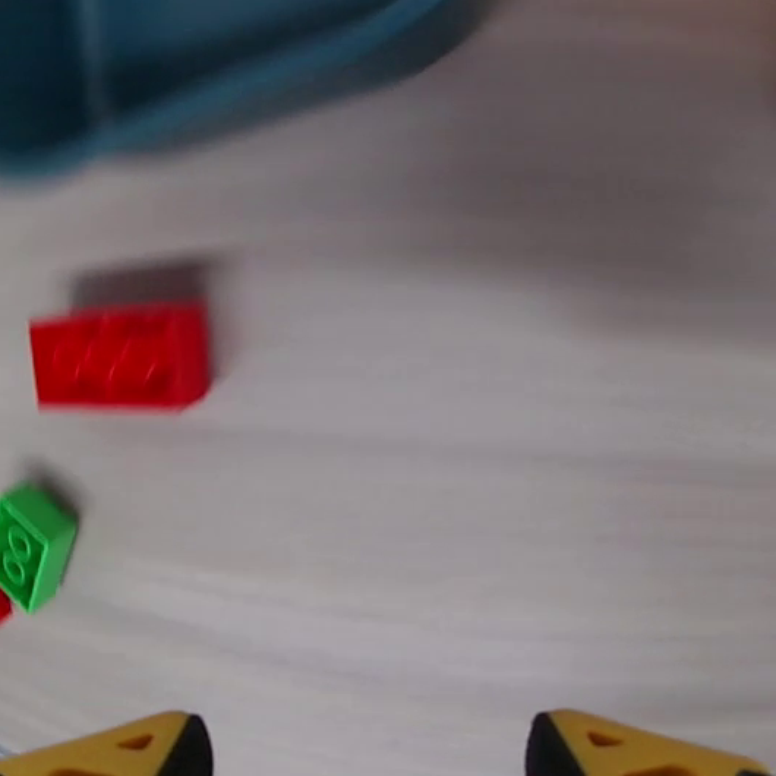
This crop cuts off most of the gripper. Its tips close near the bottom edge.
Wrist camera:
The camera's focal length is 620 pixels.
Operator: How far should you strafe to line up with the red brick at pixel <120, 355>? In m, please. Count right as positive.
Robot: -0.083
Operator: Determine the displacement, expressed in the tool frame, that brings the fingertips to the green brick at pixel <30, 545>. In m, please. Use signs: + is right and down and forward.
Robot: [-0.144, 0.054, 0.117]
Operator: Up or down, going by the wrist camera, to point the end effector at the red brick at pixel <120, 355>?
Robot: up
